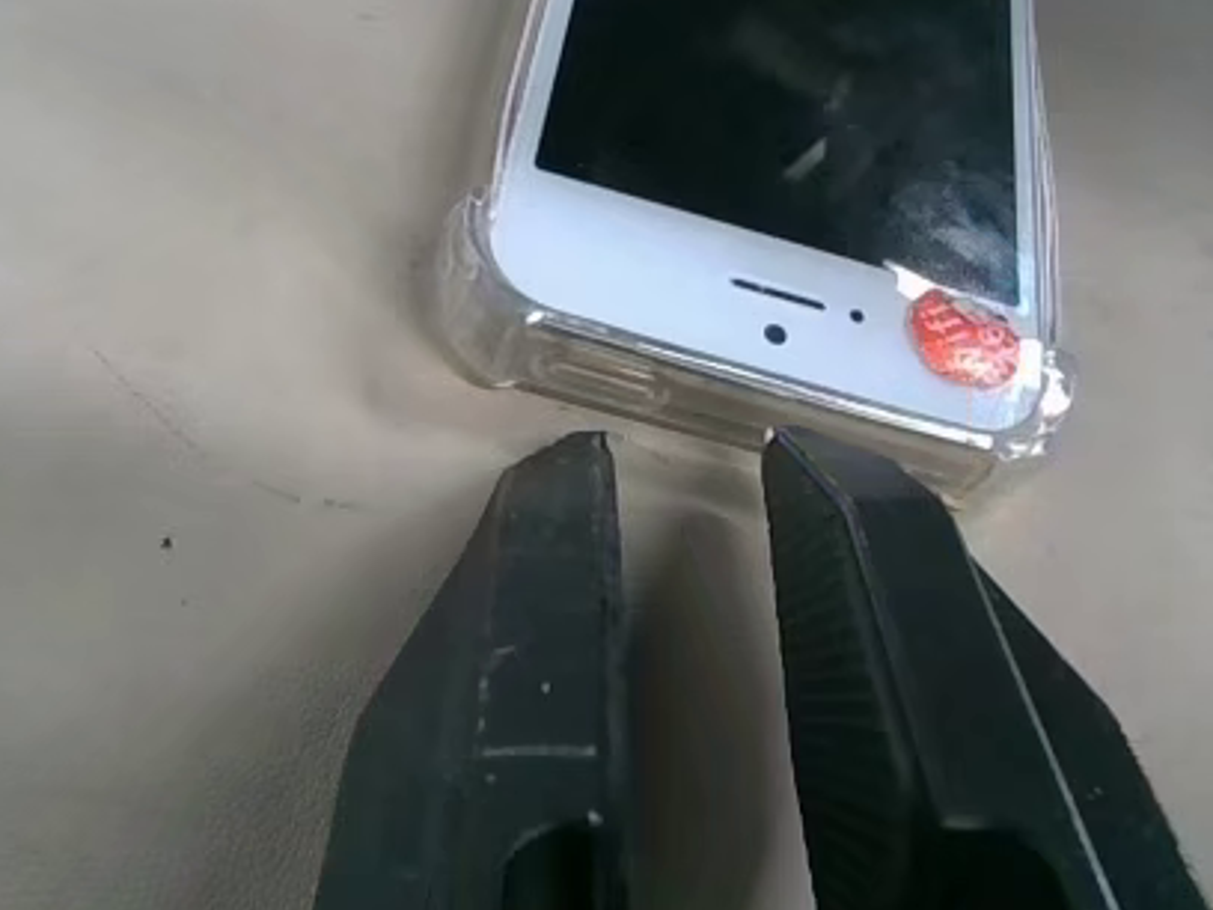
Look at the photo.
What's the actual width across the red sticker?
11 millimeters.
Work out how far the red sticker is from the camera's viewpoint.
108 millimeters.
